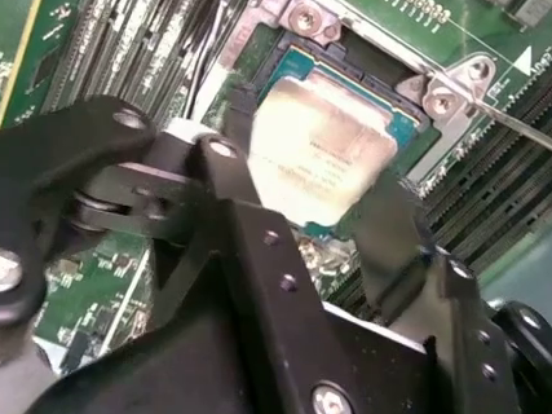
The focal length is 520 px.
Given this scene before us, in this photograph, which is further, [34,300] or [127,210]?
[127,210]

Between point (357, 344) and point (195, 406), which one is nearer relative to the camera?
point (195, 406)

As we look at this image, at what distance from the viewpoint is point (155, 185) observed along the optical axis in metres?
0.098

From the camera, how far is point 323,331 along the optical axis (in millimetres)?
73

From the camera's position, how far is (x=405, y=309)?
0.117 metres

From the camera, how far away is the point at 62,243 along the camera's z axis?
0.096 meters

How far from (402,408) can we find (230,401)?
2.9 cm

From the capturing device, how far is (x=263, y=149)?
0.504 ft

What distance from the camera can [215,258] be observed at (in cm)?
8.8

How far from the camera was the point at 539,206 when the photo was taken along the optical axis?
0.561 ft

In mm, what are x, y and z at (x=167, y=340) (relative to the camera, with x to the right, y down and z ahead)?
(-14, 18, 68)

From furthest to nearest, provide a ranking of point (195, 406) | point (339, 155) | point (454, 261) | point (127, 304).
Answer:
point (127, 304) > point (339, 155) > point (454, 261) > point (195, 406)

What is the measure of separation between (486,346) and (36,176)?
0.267 feet

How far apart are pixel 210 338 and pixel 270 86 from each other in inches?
3.59

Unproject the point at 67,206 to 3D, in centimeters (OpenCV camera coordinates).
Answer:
(-3.9, 0.0, 9.5)

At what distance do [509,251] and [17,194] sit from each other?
165mm

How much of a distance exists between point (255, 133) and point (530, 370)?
0.302 ft

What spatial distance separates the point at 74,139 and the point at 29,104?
5.9cm

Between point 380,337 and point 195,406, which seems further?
point 380,337

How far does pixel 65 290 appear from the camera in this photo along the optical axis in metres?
0.205

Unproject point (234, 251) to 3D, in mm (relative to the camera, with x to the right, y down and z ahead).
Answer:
(-7, 7, 82)

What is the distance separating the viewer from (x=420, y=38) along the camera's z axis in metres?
0.141

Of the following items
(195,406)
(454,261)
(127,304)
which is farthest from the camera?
(127,304)
